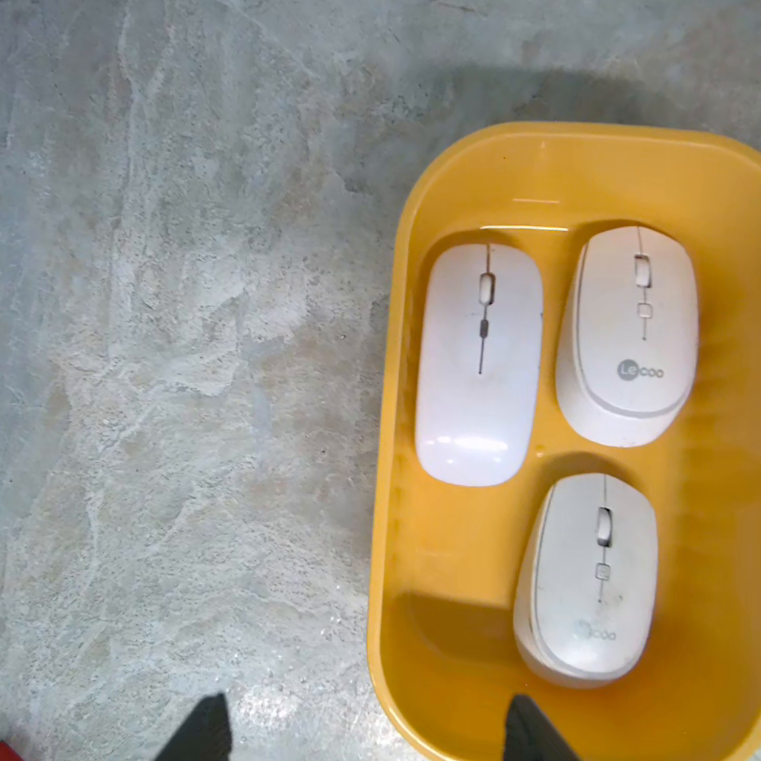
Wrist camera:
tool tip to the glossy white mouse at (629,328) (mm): 208
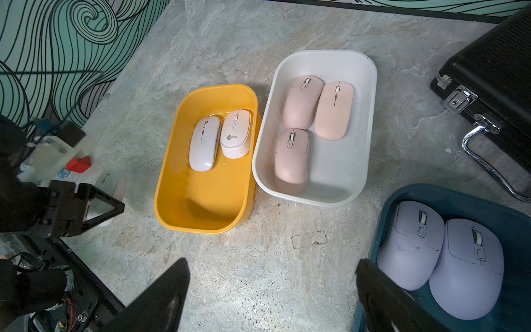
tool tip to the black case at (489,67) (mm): 387
